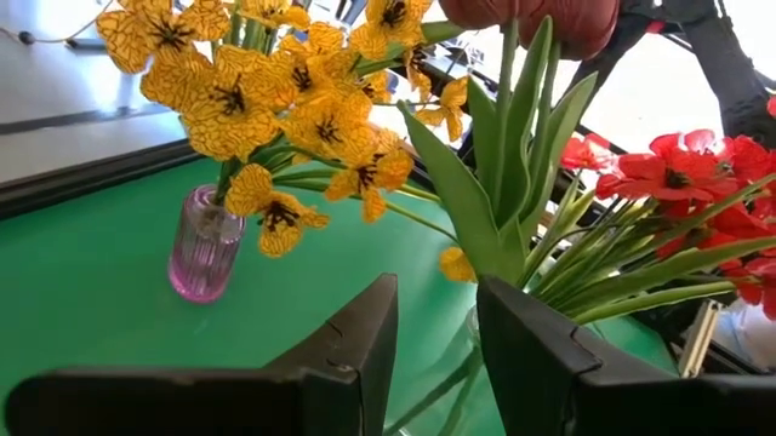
- In the frame, which way do you look from the dark red bud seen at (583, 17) to find the long leaf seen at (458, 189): down or up?
= down
- If the dark red bud were pushed to the small pink vase, would it move closer to the viewer or farther from the viewer?
= farther
- To end up at the dark red bud, should the long leaf be nudged left or right?
= right
- The long leaf is fixed in place; which horizontal direction should the small pink vase be shifted to reach it?
= right
- Thinking about the small pink vase, would the long leaf need to go farther away from the camera or closer to the camera to end up in the same spot?
= farther
